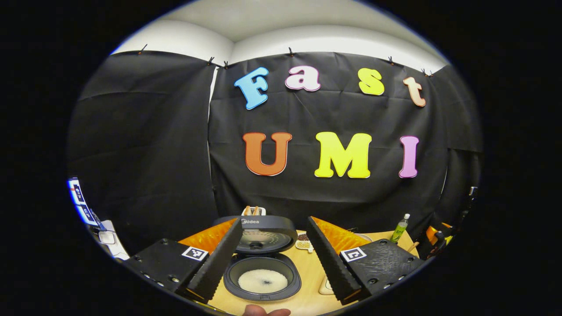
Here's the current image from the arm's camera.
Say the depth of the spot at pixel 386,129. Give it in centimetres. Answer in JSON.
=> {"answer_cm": 65.7}
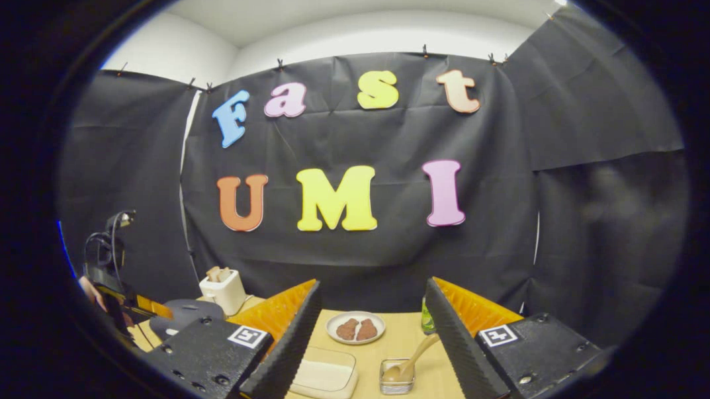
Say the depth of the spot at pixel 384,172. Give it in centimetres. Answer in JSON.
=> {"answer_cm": 90.1}
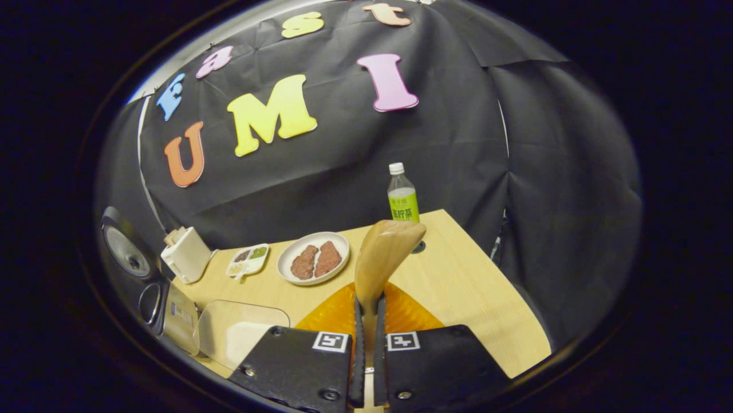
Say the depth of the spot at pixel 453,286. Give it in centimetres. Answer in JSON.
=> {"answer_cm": 27.7}
